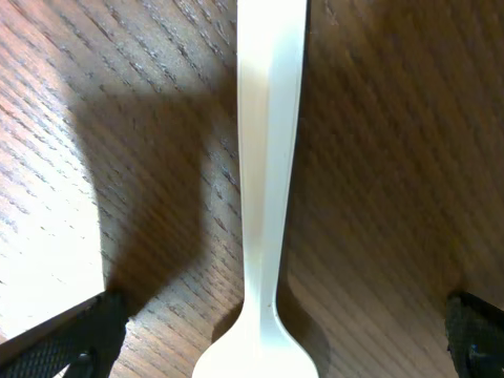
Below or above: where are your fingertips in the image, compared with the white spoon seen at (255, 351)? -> above
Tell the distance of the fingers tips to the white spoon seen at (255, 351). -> 1.4 cm
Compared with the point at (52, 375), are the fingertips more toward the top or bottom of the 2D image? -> top
